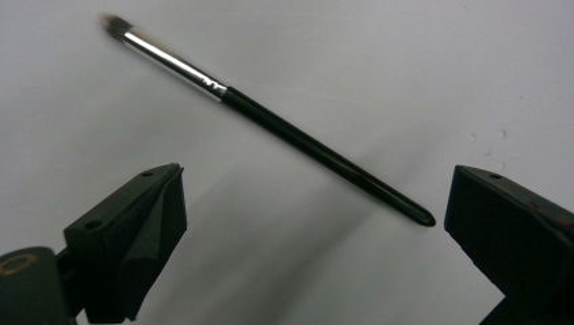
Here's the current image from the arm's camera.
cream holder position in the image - Not in the image
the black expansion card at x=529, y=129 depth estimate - Not in view
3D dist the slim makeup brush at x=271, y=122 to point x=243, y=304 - 76 mm
